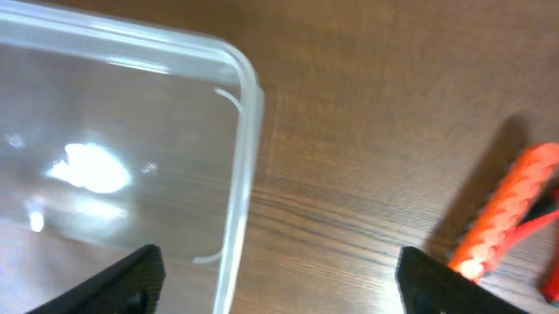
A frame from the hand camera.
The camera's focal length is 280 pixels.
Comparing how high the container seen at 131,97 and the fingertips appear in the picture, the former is higher.
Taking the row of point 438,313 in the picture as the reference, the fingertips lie above it.
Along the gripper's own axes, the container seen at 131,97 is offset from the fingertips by 0.12 meters left, 0.02 meters up and 0.15 meters forward.
